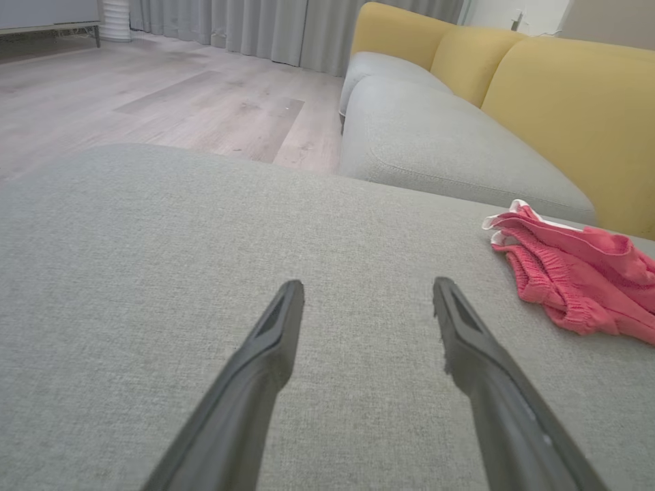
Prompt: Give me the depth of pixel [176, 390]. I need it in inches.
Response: around 7.2 in

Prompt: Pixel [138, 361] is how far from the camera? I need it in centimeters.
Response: around 19.4 cm

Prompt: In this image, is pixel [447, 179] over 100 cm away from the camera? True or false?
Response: false

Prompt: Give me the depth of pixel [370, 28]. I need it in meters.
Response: around 2.592 m

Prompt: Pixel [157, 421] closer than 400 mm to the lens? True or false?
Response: true

